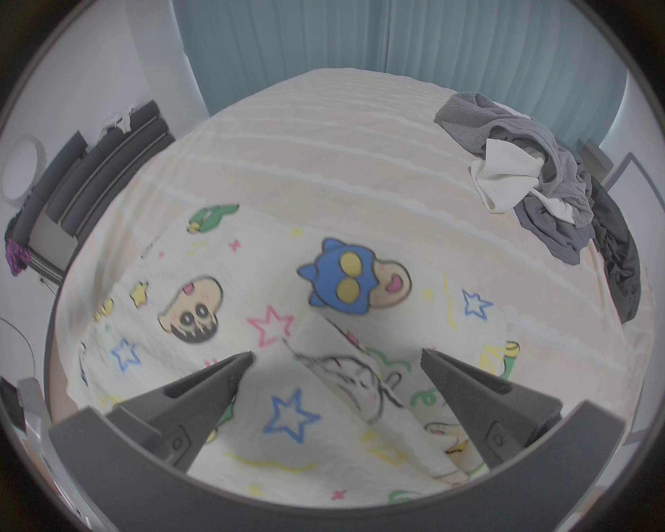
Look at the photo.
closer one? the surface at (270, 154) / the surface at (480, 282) The surface at (480, 282).
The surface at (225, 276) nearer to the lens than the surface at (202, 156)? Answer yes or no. Yes.
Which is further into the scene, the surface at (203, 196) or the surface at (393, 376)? The surface at (203, 196).
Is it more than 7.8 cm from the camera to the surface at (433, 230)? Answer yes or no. Yes.
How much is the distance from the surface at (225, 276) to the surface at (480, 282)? 19.7 cm.
